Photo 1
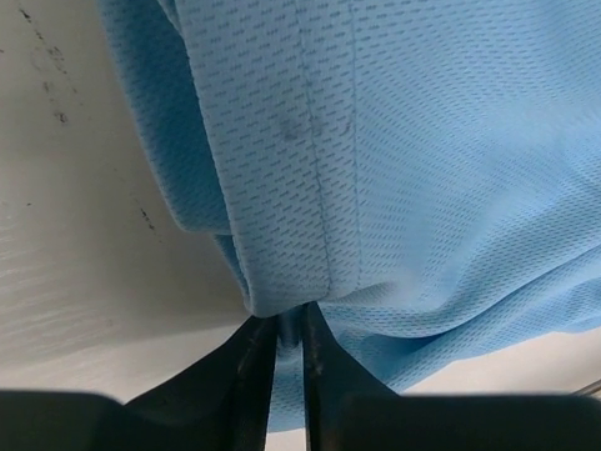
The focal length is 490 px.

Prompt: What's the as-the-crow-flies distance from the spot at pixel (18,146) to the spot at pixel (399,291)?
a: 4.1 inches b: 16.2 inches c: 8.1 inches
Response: a: 4.1 inches

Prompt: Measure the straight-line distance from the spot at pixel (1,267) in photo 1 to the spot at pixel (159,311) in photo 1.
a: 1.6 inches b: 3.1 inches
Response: a: 1.6 inches

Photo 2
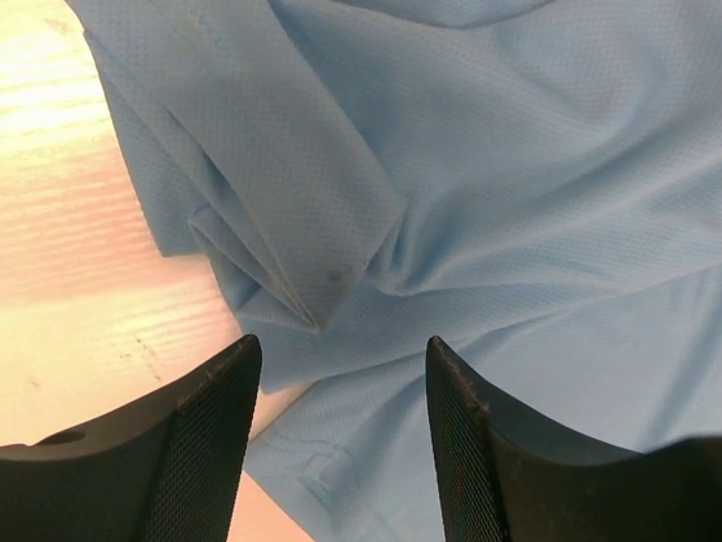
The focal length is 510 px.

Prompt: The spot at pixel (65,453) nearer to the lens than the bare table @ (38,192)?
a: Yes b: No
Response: a: Yes

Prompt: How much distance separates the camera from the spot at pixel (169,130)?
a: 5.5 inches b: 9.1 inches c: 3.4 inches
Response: a: 5.5 inches

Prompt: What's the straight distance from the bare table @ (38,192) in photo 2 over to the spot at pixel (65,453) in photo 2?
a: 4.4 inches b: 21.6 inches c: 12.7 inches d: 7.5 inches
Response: a: 4.4 inches

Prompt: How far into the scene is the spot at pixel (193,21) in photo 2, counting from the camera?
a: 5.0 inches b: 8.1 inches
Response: a: 5.0 inches

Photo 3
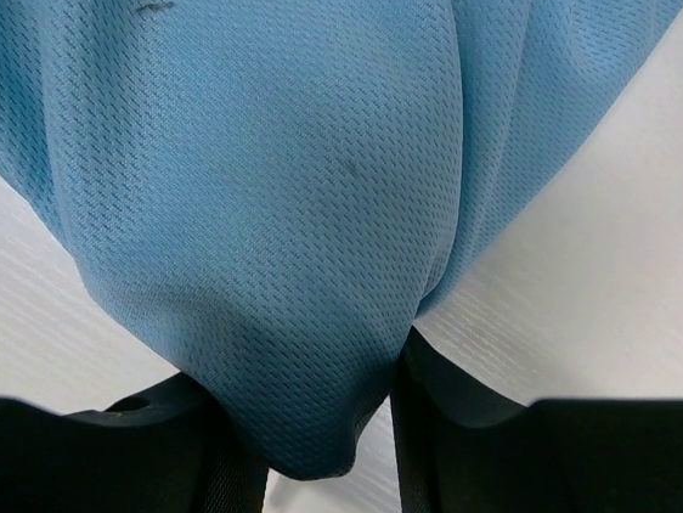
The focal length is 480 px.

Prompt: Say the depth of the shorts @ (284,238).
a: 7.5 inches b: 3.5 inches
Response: b: 3.5 inches

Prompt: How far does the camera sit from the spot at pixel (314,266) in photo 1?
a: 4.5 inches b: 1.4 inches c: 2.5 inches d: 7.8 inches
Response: a: 4.5 inches

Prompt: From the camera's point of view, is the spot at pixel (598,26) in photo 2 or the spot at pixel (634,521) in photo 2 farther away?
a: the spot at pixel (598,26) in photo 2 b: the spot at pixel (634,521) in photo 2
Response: a: the spot at pixel (598,26) in photo 2

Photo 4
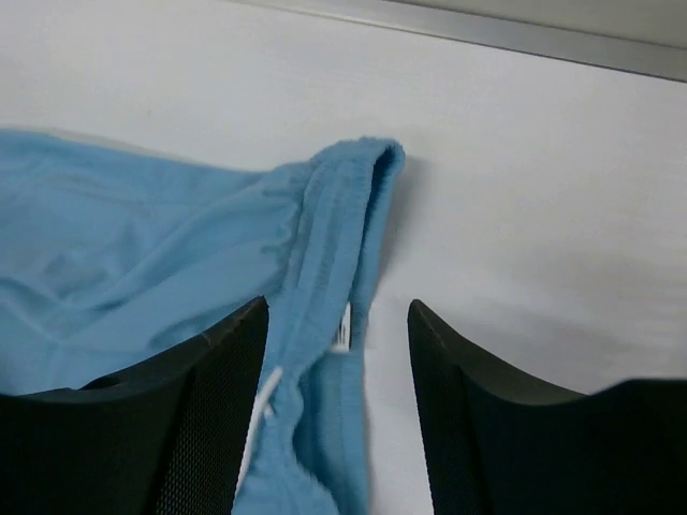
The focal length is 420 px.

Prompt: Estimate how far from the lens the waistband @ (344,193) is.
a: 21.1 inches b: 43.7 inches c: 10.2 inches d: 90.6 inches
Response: c: 10.2 inches

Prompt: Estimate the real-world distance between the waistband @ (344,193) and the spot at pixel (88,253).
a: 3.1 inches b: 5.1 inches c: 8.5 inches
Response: c: 8.5 inches

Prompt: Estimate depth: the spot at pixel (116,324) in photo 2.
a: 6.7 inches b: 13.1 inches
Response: a: 6.7 inches

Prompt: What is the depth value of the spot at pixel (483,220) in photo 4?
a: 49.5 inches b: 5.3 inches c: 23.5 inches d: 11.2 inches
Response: d: 11.2 inches

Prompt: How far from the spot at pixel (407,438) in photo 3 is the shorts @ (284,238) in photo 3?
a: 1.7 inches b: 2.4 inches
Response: a: 1.7 inches

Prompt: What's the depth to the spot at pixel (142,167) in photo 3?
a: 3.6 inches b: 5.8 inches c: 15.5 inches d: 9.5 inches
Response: a: 3.6 inches

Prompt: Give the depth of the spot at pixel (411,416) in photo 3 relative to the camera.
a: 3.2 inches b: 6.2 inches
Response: a: 3.2 inches

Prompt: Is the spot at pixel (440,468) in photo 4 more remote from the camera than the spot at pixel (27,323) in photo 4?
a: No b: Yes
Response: a: No

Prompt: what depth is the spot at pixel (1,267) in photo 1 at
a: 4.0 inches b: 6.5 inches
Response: a: 4.0 inches

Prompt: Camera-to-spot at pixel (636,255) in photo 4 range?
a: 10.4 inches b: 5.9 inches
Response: a: 10.4 inches

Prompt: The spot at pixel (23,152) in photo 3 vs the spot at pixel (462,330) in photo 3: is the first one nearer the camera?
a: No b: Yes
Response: b: Yes

